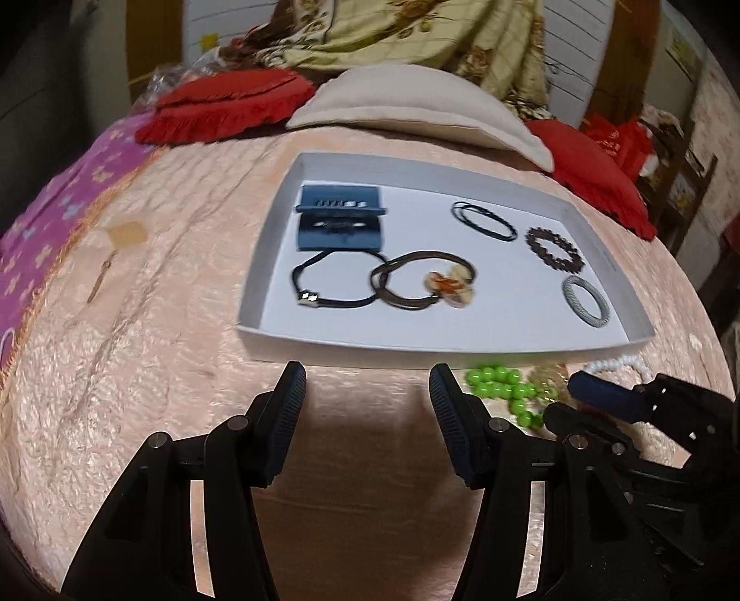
Operator: Quick one: depth of the cream pillow at column 416, row 111 (millimetres)?
Robot: 346
Operator: Camera-wise, the little wooden charm at column 450, row 287 or the pink bumpy cover at column 138, row 370, which is closer?
Robot: pink bumpy cover
Operator: From the little wooden charm at column 450, row 287, how far is the flat white tray at column 278, row 221 (millimetres)?
Robot: 131
Operator: Say the depth of the surface at column 521, row 371. Give it in millimetres.
Robot: 161
